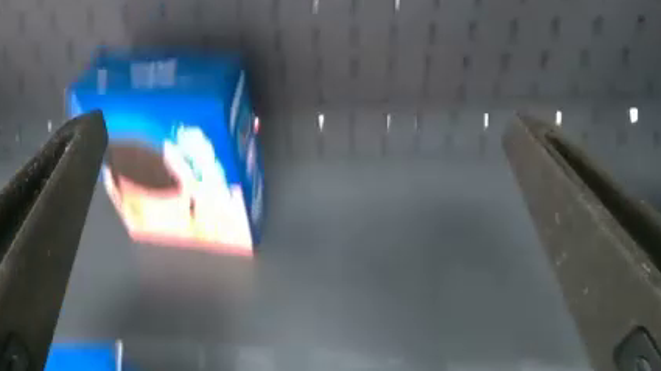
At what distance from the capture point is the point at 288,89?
0.367 meters

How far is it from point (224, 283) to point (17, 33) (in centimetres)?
22.2

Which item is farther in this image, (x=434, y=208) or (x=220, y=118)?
(x=434, y=208)

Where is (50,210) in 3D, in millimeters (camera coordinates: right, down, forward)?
(-52, 5, 89)

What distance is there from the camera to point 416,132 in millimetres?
404

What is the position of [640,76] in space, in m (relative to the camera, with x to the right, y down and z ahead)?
(0.208, -0.075, 0.368)

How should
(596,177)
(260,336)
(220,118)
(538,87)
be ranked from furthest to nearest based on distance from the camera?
(538,87)
(260,336)
(220,118)
(596,177)

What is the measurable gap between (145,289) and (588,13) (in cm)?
33.6

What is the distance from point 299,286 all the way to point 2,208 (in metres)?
0.273

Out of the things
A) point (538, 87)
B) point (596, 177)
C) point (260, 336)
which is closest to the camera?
point (596, 177)

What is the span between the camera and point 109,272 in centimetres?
35.0

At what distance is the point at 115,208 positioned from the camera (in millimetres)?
383

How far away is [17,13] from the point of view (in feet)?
1.002

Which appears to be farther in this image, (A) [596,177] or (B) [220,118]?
(B) [220,118]

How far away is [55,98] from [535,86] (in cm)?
35.2

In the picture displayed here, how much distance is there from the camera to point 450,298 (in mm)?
343

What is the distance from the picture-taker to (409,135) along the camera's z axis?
0.405 m

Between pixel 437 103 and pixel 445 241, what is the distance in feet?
0.326

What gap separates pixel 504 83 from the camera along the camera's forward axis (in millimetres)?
368

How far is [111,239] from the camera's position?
366mm

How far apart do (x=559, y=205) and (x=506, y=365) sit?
0.241 metres

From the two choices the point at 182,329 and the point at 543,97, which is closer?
the point at 182,329

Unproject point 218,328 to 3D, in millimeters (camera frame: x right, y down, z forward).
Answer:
(-72, 92, 328)
